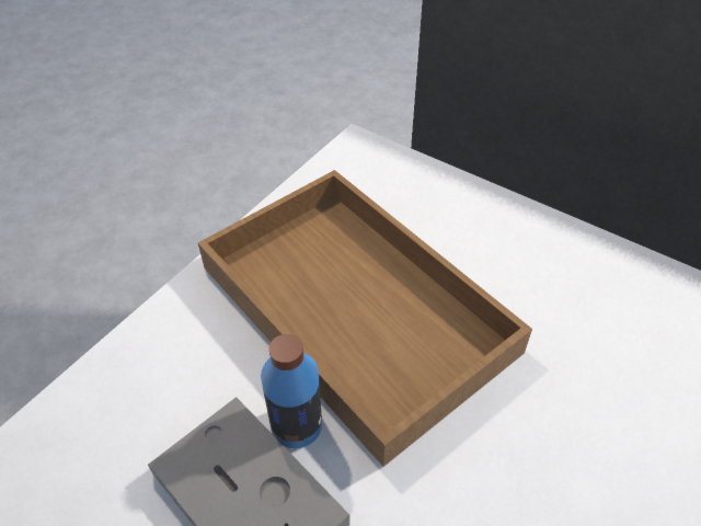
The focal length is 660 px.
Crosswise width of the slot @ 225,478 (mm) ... 7 mm
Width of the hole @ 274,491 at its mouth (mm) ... 29 mm
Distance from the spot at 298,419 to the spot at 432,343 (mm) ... 191 mm
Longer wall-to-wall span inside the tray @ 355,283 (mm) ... 322 mm
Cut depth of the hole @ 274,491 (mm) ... 6 mm
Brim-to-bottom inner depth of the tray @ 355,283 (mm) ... 38 mm
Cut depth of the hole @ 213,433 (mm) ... 3 mm
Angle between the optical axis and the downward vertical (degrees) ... 42°
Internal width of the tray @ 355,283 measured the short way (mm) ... 193 mm
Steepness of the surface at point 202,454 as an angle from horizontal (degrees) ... 0°
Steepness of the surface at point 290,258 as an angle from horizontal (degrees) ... 0°
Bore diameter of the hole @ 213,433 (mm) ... 17 mm
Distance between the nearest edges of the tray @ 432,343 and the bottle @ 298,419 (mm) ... 12 mm
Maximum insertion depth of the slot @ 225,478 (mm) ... 10 mm
